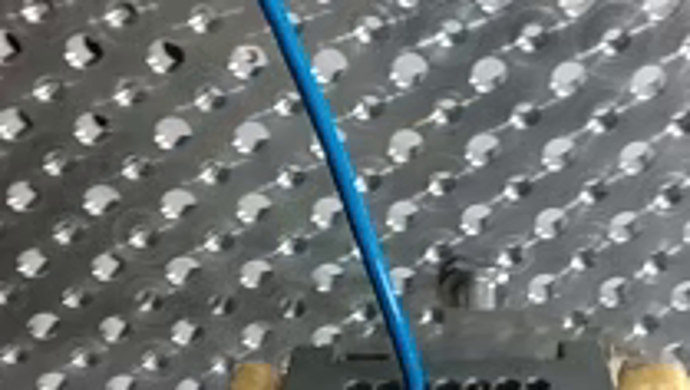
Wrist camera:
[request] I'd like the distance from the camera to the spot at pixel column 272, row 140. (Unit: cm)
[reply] The spot at pixel column 272, row 140 sits about 26.0 cm away.
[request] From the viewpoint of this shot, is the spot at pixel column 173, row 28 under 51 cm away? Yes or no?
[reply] Yes.
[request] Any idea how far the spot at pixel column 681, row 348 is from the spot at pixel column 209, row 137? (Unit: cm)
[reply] Best guess: 14.4 cm.
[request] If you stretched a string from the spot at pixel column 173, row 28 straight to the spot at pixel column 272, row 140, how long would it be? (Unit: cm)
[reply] roughly 3.6 cm
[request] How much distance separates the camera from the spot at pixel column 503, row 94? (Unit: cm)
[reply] 24.9 cm, roughly.
